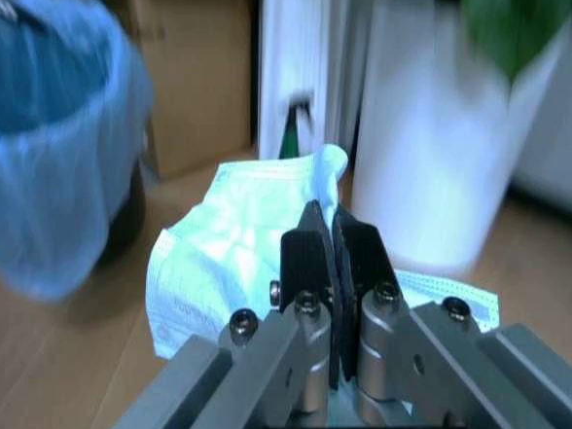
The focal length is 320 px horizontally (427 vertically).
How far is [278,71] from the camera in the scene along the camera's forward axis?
851 mm

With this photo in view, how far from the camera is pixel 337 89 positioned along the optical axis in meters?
0.87

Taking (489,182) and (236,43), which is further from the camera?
(236,43)

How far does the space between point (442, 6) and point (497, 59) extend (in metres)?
0.13

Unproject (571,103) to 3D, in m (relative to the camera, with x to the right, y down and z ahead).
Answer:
(0.762, -0.222, 0.818)

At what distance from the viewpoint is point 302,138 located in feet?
2.68

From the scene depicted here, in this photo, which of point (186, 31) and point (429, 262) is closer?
point (429, 262)

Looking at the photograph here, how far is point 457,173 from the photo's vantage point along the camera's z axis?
0.59 metres

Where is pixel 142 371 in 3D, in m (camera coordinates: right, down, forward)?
(-0.247, 0.202, 0.538)

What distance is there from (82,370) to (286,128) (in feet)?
1.89

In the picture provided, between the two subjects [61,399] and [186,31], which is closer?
[61,399]

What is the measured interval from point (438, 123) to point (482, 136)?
76 mm

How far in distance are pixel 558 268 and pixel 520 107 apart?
51.3 centimetres

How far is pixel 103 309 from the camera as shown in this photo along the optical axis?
0.62 meters

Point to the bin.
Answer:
(50, 136)

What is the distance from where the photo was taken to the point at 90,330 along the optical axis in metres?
0.58

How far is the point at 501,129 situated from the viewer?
1.786 feet

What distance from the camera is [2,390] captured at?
0.49 metres
